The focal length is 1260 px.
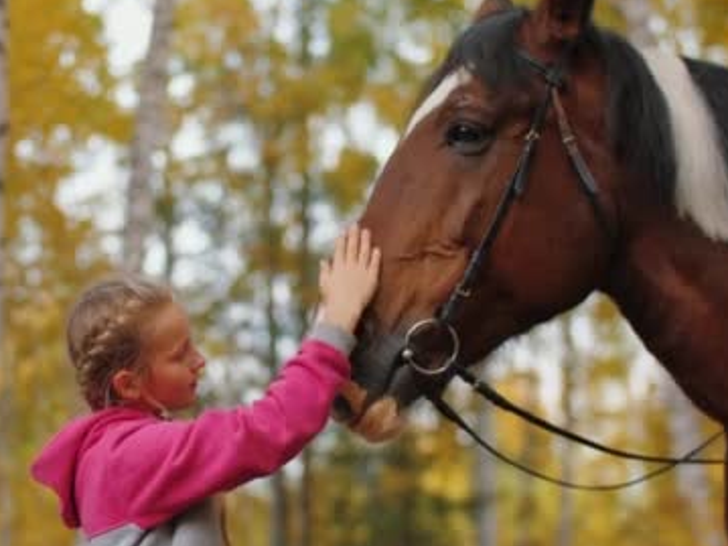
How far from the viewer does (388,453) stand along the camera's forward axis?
592 inches

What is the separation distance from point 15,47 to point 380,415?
31.8 ft

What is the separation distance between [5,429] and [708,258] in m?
15.7

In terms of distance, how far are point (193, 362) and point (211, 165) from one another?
45.6 feet

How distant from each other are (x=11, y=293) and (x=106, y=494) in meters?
12.2

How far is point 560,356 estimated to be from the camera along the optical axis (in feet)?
65.6

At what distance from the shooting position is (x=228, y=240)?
16.9 m

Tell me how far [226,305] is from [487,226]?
45.9 ft

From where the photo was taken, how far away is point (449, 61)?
2.94 metres

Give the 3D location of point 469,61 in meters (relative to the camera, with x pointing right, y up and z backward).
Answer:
(0.24, 0.48, -2.89)

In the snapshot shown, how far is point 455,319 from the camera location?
2801mm

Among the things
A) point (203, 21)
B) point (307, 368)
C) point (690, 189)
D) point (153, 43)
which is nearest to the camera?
point (307, 368)

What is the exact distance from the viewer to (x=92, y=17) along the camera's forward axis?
41.1ft

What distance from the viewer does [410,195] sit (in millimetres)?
2796

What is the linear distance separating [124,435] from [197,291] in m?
14.5

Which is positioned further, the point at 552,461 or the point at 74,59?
the point at 552,461

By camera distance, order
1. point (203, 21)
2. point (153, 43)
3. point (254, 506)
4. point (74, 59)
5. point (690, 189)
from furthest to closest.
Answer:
1. point (254, 506)
2. point (203, 21)
3. point (74, 59)
4. point (153, 43)
5. point (690, 189)

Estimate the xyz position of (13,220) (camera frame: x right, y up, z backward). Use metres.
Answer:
(-3.53, 0.53, -12.58)

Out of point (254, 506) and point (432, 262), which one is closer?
point (432, 262)

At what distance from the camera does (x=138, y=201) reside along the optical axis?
25.5ft

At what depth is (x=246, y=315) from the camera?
16.6 metres

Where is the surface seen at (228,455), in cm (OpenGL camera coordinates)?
(-26, -34, -236)

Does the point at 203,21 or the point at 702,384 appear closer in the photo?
the point at 702,384
